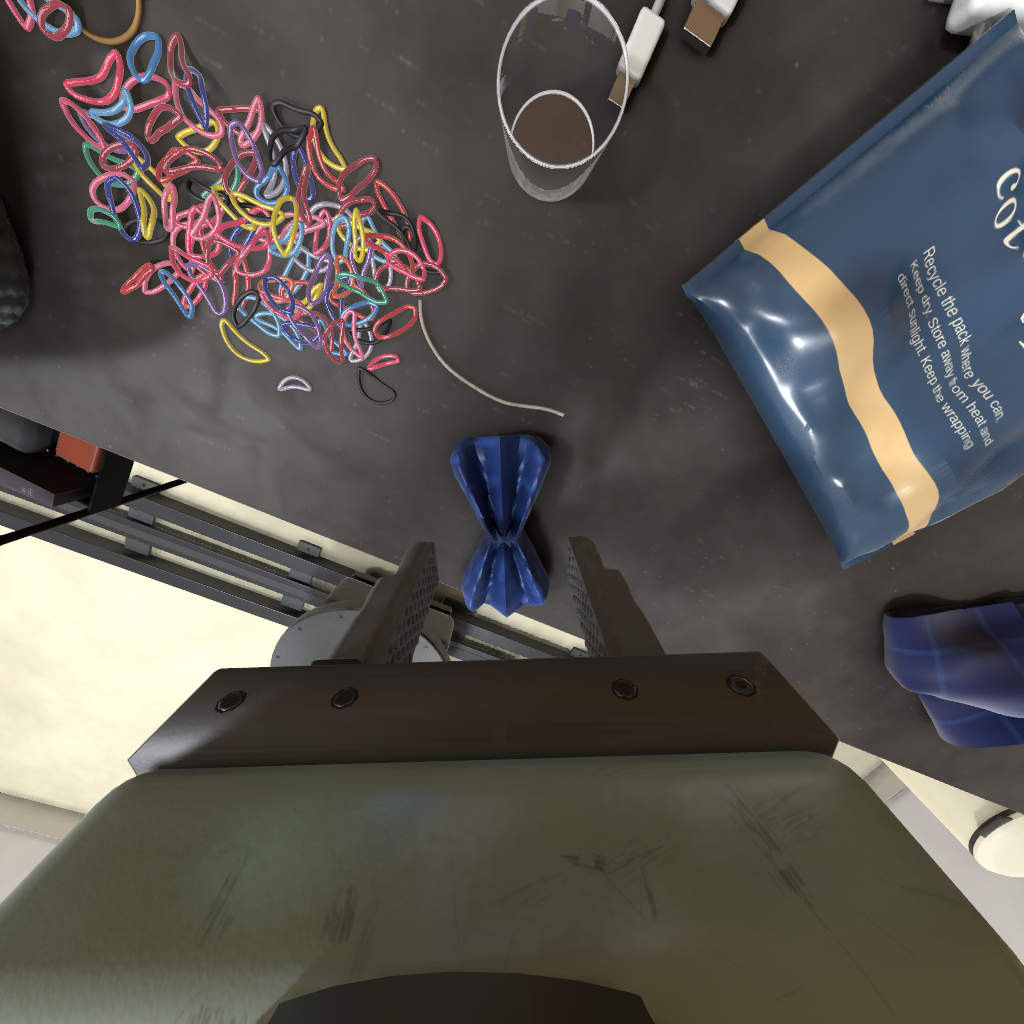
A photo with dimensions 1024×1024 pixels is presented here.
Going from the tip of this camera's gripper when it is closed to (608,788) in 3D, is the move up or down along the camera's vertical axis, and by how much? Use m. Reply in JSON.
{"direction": "down", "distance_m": 0.017}

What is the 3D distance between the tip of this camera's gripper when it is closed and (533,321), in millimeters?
112

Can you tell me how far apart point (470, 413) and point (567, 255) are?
0.082 meters

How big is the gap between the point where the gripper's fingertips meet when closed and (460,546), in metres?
0.057

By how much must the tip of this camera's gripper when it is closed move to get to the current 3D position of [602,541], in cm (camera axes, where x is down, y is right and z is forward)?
(-0.4, 5.7, 5.0)

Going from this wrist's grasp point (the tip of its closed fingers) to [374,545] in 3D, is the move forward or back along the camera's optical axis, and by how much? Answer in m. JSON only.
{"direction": "forward", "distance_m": 0.051}

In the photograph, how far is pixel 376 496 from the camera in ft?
0.664

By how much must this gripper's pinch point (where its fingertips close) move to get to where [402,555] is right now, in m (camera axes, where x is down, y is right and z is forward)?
(0.005, -0.060, 0.053)

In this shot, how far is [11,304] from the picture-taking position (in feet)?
0.530

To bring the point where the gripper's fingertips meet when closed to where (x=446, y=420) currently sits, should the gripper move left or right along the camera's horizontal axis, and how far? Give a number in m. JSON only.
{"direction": "left", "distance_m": 0.029}

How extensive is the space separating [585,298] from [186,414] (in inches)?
8.13

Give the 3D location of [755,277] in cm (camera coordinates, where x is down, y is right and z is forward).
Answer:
(-8.9, 9.2, 13.8)

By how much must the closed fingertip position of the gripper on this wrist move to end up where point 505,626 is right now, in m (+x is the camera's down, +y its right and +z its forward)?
(0.318, -0.015, 0.920)

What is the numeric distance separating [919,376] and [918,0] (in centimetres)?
13.6

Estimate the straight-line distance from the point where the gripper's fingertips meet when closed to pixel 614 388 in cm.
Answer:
10.1

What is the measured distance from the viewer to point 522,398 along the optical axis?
18.4cm

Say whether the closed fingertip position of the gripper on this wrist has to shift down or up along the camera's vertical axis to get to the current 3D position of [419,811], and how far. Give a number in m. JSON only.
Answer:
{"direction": "down", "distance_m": 0.018}

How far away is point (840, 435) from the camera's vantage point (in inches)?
6.08

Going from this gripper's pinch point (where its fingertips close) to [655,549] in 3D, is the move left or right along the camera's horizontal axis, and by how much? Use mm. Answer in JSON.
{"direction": "right", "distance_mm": 88}

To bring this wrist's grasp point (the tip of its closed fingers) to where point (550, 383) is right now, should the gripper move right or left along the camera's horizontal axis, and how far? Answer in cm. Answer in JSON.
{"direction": "right", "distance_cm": 2.4}
